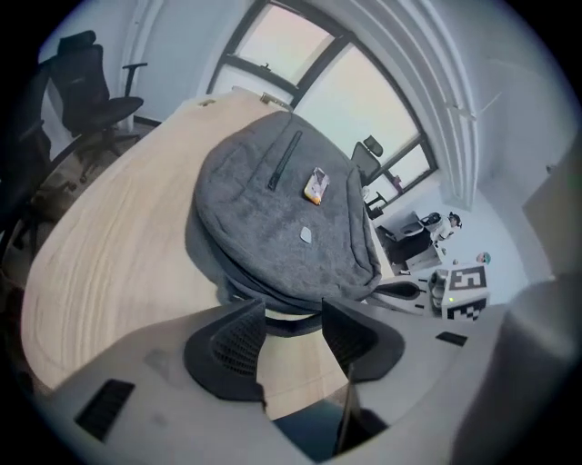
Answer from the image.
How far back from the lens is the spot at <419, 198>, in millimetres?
About 1984 mm.
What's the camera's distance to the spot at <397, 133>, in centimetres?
About 133.6 cm.
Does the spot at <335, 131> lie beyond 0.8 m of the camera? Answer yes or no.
Yes.
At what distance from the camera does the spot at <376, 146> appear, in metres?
About 1.461 m.
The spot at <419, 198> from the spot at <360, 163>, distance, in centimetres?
About 160.1 cm.
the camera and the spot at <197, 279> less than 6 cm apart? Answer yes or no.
No.
